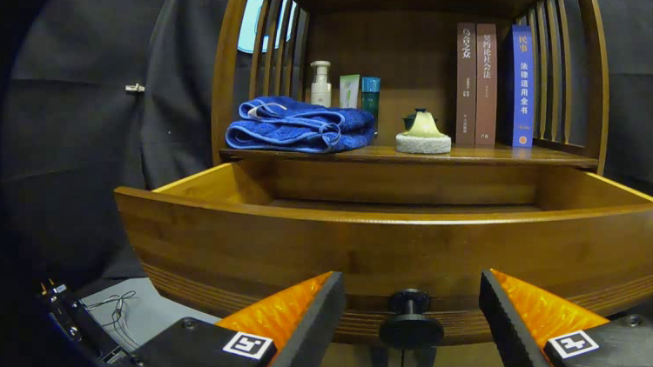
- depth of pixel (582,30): 569 mm
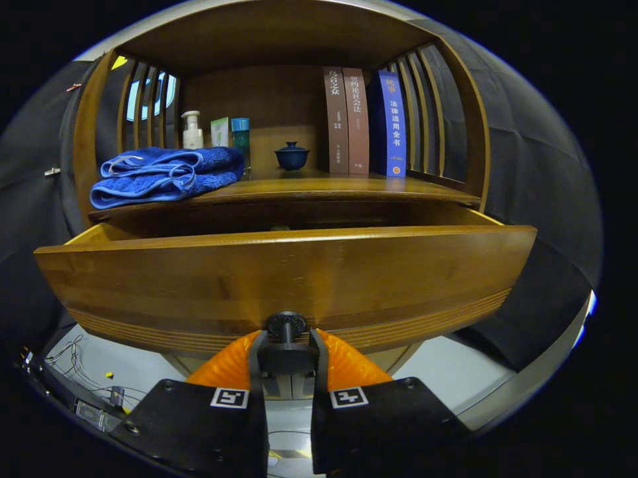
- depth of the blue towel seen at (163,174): 177 mm
